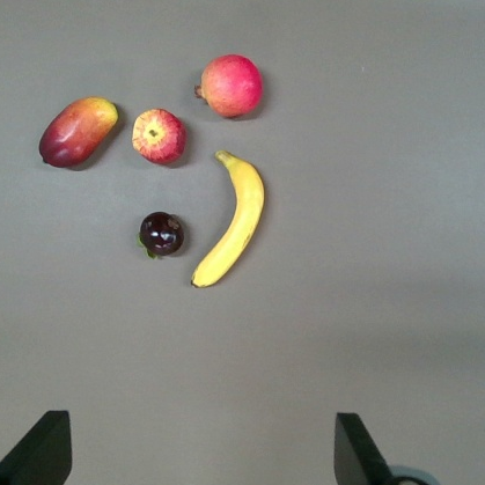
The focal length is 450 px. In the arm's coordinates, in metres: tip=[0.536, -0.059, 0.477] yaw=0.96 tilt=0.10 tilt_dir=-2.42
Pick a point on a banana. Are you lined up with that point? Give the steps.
Banana: at (225, 252)
Spot straight below the gripper: (257, 288)
Error right in the picture ≈ -0.042 m
Error up in the picture ≈ 0.053 m
Picture right, in the arm's axes = (cos(yaw), sin(yaw)) = (cos(0.96), sin(0.96)) = (0.574, 0.819)
Picture up, in the arm's axes = (-sin(yaw), cos(yaw)) = (-0.819, 0.574)
Move = error right × picture right + error up × picture up = -0.042 × (0.574, 0.819) + 0.053 × (-0.819, 0.574) = (-0.068, -0.004) m
New position = tip + move = (0.536, -0.059) + (-0.068, -0.004) = (0.468, -0.063) m
Length of the move = √((-0.068)² + (-0.004)²) = 0.068 m
Lined up (within 0.02 m)? 0.068 ≥ 0.02, so no
